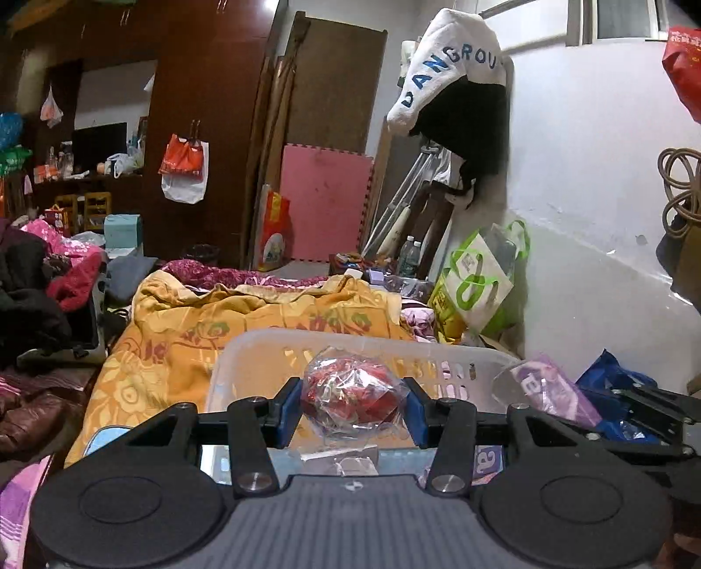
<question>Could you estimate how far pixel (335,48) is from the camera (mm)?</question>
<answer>The camera is 2003 mm from pixel (335,48).</answer>
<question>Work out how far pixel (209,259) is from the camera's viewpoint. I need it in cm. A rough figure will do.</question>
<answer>It's roughly 210 cm from the lens.</answer>
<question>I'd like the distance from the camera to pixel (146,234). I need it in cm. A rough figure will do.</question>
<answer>199 cm.</answer>
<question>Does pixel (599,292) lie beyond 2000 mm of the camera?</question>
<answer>Nope.</answer>
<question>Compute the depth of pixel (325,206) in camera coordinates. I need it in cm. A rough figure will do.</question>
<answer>About 256 cm from the camera.</answer>
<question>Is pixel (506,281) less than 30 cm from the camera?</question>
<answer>Nope.</answer>
